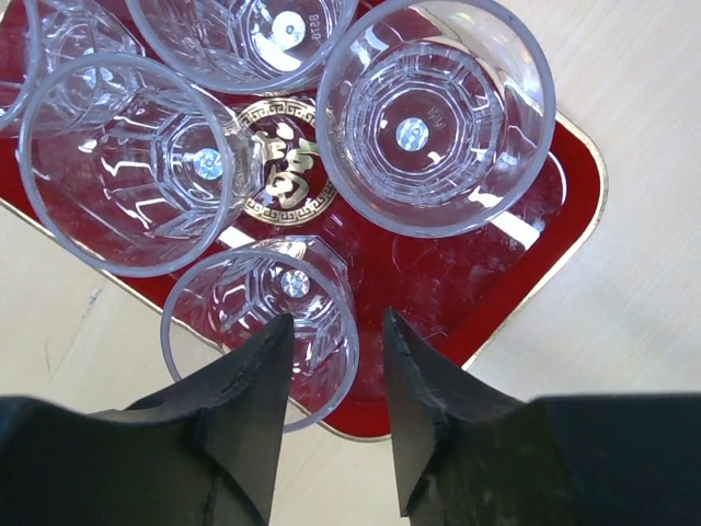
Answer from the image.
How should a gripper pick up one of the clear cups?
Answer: It should grip the cup gently and lift it slowly straight up, so that it doesn't crack or knock its neighbours.
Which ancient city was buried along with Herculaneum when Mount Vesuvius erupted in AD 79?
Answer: Pompeii was buried in that eruption.
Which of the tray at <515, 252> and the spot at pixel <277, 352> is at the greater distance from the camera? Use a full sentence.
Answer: Seen from the camera, of the tray at <515, 252> and the spot at pixel <277, 352> the further one is the tray at <515, 252>.
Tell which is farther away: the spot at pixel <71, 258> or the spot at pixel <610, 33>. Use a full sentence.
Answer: In this photo, of the spot at pixel <71, 258> and the spot at pixel <610, 33>, the more distant one is the spot at pixel <71, 258>.
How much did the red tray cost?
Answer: I can't tell what the tray cost from the photo.
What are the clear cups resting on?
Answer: They are resting on a red tray with a gold rim.
